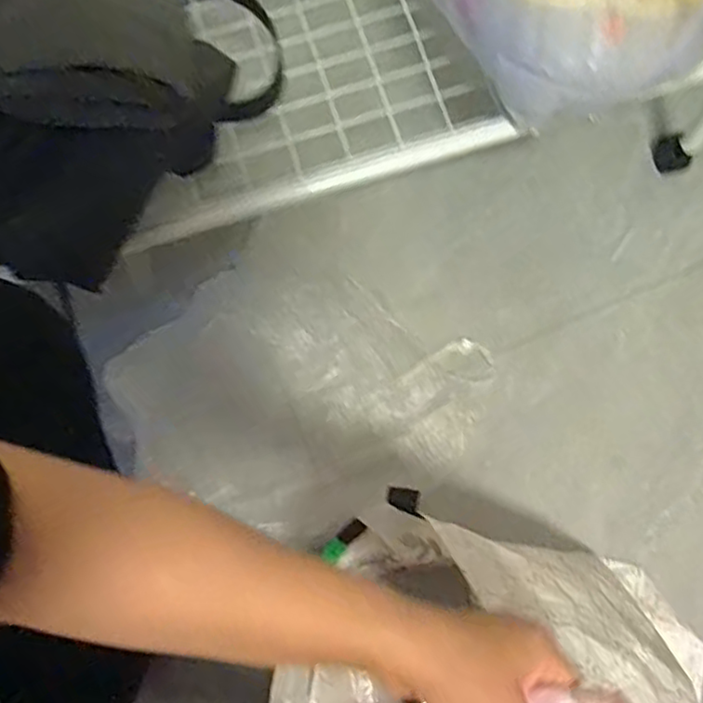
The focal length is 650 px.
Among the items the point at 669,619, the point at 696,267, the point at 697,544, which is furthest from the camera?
the point at 696,267

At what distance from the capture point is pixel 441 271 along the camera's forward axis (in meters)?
0.749

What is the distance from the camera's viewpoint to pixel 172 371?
676 mm

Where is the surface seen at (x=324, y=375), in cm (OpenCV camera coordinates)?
(-2.8, 3.0, 71.8)

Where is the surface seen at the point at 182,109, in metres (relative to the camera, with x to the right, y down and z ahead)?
(-0.128, -0.183, 0.537)

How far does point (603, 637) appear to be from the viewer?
0.456 metres

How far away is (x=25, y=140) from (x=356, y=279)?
1.108ft

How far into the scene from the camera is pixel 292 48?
0.690 m

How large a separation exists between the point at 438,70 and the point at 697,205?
1.112ft

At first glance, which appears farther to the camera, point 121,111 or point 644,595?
point 644,595

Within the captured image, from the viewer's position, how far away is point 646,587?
2.036ft

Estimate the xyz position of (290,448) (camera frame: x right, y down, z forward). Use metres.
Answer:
(-0.064, 0.108, 0.694)

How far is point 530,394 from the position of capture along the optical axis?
0.705 m

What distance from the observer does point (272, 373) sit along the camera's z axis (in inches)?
27.93

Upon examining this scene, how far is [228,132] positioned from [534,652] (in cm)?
54.6

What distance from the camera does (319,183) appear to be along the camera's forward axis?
594 mm

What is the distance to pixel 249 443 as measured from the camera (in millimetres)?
688

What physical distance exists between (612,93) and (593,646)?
0.434 meters

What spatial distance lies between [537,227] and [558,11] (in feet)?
0.918

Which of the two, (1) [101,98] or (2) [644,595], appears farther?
(2) [644,595]

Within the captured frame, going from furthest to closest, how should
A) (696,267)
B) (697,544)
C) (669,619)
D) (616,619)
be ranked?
1. (696,267)
2. (697,544)
3. (669,619)
4. (616,619)

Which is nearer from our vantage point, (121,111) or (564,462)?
(121,111)

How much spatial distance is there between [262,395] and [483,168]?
14.33 inches
